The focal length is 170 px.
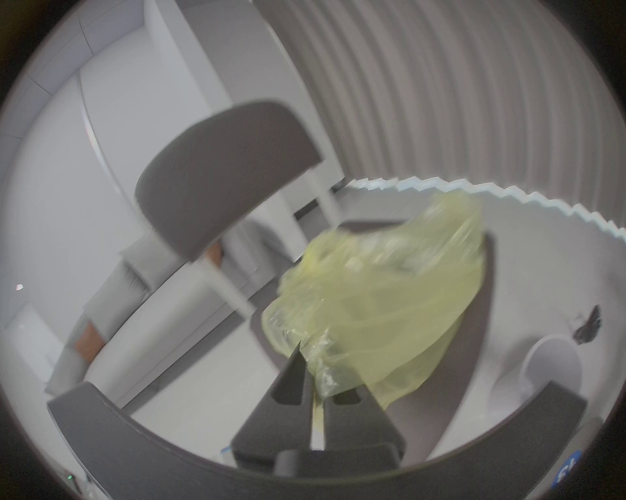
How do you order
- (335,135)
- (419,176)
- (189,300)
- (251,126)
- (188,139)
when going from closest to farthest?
(188,139) → (251,126) → (189,300) → (419,176) → (335,135)

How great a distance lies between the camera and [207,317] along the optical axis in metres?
0.784

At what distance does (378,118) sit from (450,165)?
0.718 metres

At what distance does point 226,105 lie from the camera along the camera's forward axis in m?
0.606

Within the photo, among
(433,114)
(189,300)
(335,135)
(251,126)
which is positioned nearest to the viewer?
(251,126)

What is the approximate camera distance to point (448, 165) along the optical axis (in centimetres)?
100.6

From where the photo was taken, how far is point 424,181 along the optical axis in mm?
1264

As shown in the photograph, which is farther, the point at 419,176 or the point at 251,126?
the point at 419,176

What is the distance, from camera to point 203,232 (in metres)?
0.266

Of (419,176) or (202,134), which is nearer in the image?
(202,134)

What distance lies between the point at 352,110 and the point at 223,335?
2117 mm

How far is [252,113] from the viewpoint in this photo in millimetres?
275

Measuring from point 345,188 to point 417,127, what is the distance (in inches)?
43.89

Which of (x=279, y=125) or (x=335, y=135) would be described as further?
(x=335, y=135)

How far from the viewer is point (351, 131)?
1.466 m

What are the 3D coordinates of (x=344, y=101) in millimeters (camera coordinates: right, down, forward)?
(294, -1417, 1265)

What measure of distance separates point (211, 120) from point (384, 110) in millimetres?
1458

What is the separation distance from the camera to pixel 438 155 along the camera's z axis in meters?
1.019

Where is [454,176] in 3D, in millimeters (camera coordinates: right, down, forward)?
(1110, -584, 1023)

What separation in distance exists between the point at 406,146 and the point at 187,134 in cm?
158.0

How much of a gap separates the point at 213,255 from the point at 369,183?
5.607ft

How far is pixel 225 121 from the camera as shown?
0.250 meters

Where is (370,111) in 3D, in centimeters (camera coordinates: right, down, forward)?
(49.9, -121.7, 117.5)
